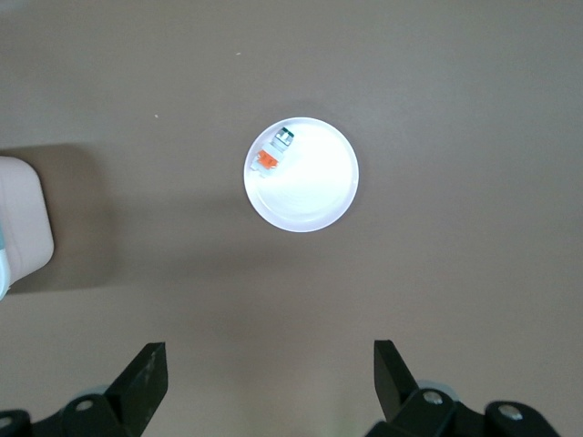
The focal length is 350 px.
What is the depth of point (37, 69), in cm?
56.7
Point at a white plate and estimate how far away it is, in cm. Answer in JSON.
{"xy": [314, 197], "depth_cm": 58.5}
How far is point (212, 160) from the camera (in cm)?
58.4
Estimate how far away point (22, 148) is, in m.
0.593
